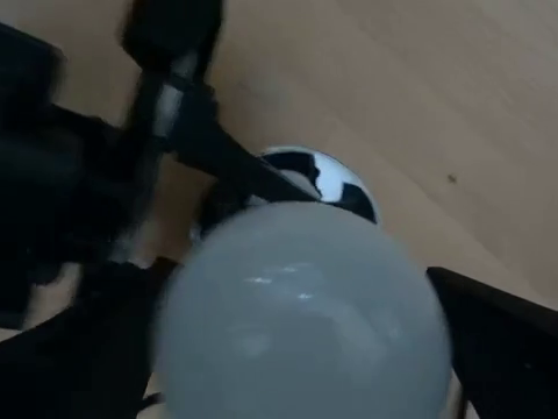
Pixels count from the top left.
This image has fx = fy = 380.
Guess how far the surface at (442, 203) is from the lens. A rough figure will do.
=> Around 0.21 m
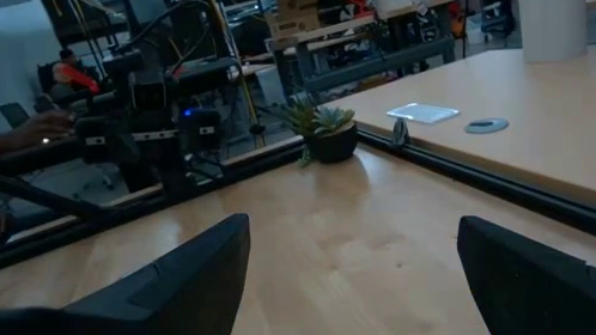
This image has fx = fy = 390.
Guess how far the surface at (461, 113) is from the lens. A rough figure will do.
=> Around 0.79 m
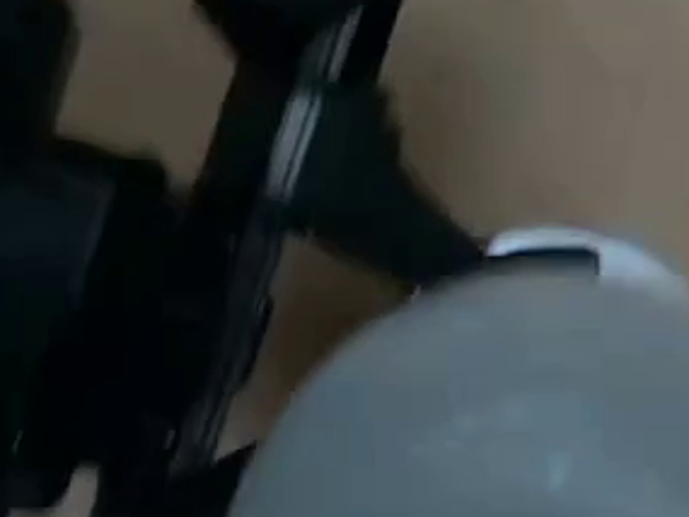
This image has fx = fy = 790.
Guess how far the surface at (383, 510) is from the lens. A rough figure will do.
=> Around 0.07 m
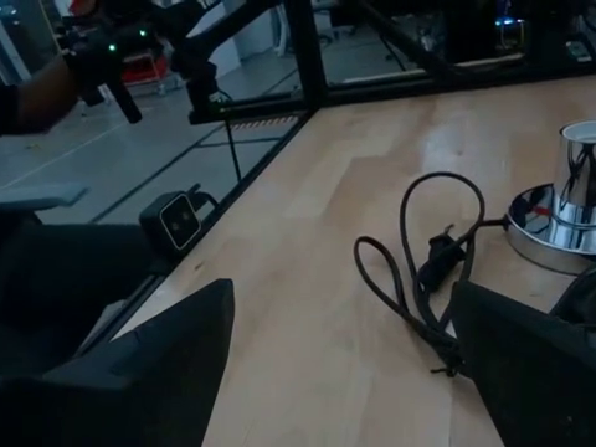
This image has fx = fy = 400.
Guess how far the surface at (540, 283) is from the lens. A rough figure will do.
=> Around 0.26 m
